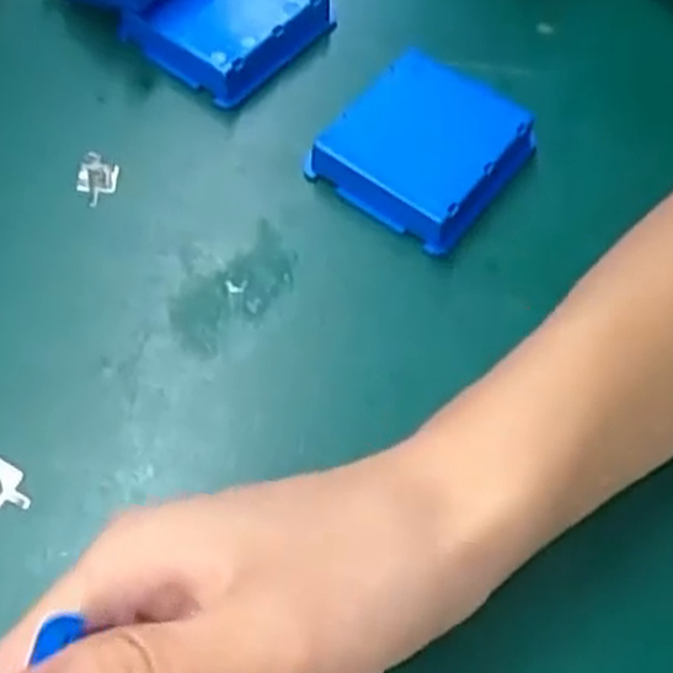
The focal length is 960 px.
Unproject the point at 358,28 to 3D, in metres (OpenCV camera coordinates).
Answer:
(0.009, -0.131, 0.405)

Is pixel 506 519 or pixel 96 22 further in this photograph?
pixel 96 22

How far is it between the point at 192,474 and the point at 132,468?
0.019m

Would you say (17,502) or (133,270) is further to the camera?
(133,270)

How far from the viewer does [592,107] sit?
0.393m

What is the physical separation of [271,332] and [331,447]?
48 millimetres

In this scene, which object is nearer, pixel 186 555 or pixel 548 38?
pixel 186 555

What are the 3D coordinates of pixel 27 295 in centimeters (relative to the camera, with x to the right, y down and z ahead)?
(-10.8, -1.4, 33.4)

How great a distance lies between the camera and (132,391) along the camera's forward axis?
0.321m

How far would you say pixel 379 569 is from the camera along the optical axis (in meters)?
0.211

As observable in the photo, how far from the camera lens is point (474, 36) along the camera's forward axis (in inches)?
15.98

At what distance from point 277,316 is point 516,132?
0.114 meters

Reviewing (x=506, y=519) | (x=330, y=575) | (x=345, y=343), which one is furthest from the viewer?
(x=345, y=343)

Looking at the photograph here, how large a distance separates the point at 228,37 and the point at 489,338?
0.162 meters

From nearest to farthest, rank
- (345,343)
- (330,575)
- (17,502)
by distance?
(330,575) → (17,502) → (345,343)

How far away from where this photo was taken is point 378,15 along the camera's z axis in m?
0.411

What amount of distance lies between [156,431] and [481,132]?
16.2cm

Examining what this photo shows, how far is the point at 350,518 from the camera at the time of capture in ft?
0.728

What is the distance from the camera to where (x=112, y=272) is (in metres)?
0.341

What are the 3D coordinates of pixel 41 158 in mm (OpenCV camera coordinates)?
(-114, -69, 367)

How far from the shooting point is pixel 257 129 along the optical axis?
0.374 m

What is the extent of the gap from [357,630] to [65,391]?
0.152m

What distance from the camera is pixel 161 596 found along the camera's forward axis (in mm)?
212
